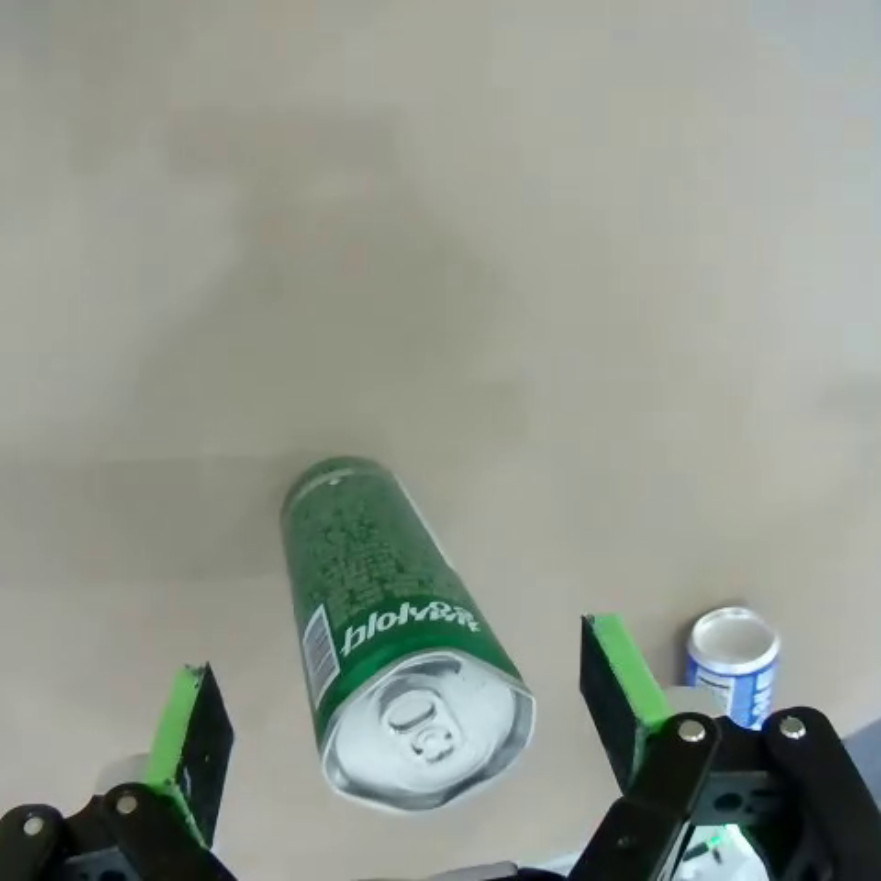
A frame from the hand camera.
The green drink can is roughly 1.9 inches across.
